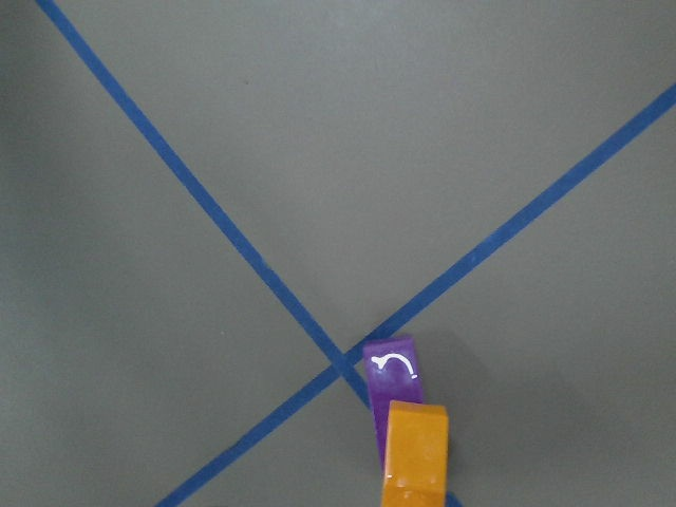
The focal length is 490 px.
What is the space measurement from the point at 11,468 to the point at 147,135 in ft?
0.884

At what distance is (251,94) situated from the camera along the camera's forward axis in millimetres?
333

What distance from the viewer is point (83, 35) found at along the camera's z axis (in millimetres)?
352

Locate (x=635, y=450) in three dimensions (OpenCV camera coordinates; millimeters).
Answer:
(180, 121, 296)

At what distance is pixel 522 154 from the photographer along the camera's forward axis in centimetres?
30.6

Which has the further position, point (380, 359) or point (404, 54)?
point (404, 54)

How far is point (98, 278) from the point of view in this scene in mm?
352

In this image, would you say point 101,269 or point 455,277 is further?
point 101,269

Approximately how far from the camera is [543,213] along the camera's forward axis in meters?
0.304

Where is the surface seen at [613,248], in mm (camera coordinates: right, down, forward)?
(167, -2, 298)

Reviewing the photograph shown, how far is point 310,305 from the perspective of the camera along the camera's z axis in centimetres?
32.8

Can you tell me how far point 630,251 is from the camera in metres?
0.296

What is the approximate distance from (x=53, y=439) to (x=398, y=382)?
10.31 inches

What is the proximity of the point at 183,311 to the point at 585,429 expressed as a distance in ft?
0.895

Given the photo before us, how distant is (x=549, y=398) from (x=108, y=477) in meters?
0.310

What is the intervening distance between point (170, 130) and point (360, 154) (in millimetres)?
135

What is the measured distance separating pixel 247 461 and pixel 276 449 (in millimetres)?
22

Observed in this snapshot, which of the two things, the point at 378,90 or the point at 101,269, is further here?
the point at 101,269

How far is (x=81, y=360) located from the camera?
13.94 inches

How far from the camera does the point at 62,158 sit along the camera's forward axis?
0.355 metres

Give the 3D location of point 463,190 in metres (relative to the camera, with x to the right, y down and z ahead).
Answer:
(0.079, -0.039, 0.312)
